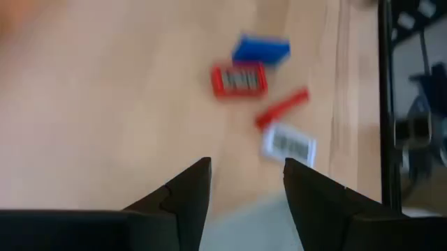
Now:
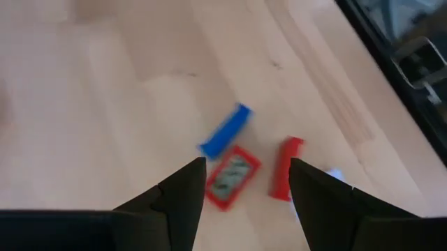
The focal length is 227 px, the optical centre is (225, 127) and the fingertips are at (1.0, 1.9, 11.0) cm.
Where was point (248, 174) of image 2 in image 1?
[252, 90]
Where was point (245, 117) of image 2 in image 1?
[282, 55]
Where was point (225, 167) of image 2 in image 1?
[243, 70]
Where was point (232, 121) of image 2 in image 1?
[273, 47]
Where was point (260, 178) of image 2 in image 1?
[258, 102]
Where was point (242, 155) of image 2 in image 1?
[259, 74]
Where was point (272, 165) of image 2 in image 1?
[272, 101]
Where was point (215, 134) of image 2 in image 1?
[256, 41]
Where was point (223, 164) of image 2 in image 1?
[243, 67]
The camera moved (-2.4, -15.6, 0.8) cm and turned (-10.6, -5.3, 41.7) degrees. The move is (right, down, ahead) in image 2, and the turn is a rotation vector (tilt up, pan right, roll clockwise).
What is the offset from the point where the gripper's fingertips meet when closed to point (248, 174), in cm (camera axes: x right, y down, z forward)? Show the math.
Same point in image 1: (252, 90)
Lens distortion: small
Corrected for the turn = (252, 90) rotated by (10.6, 5.3, -41.7) degrees = (225, 31)
Parallax in y = 31 - 174 = -143 px
Pixels from centre = 31 - 127 = -96 px
Depth = (focal length × move down - pixels from centre × move ahead) / parallax = (227 × (-15.6) - (-96) × 0.8) / (-143) = (-3541.2 - (-76.8)) / (-143) = -3464.4 / (-143) = 24.2 cm
Right of the camera = (x - centre x) × depth / focal length = (248 - 225) × 24.2 / 227 = 2.5 cm
Down from the camera = (y - centre y) × depth / focal length = (174 - 127) × 24.2 / 227 = 5.0 cm
Offset = (right, down, depth) - fingertips = (2.5, 5.0, 24.2) - (1.0, 1.9, 11.0) = (1.5, 3.1, 13.2) cm
If I closed now, would that point be between the fingertips? no
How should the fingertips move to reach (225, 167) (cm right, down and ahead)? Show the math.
Same point in image 1: (243, 70)
Lens distortion: small
Corrected for the turn = (243, 70) rotated by (10.6, 5.3, -41.7) degrees = (203, 21)
Parallax in y = 21 - 167 = -146 px
Pixels from centre = 21 - 127 = -106 px
Depth = (focal length × move down - pixels from centre × move ahead) / parallax = (227 × (-15.6) - (-106) × 0.8) / (-146) = (-3541.2 - (-84.8)) / (-146) = -3456.4 / (-146) = 23.7 cm
Right of the camera = (x - centre x) × depth / focal length = (225 - 225) × 23.7 / 227 = 0.0 cm
Down from the camera = (y - centre y) × depth / focal length = (167 - 127) × 23.7 / 227 = 4.2 cm
Offset = (right, down, depth) - fingertips = (0.0, 4.2, 23.7) - (1.0, 1.9, 11.0) = (-1.0, 2.3, 12.7) cm
If I closed now, would that point be between the fingertips? no
